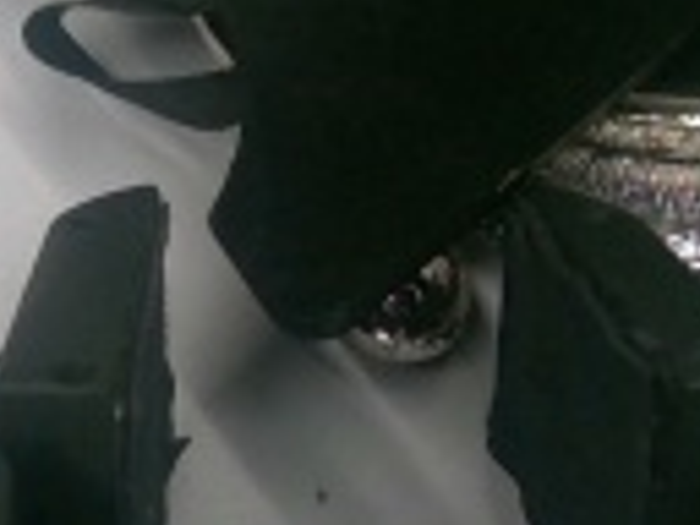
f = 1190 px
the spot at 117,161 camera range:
12.1 cm.
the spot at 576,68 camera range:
10.3 cm.
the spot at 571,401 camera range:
8.1 cm.
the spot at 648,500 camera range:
7.0 cm.
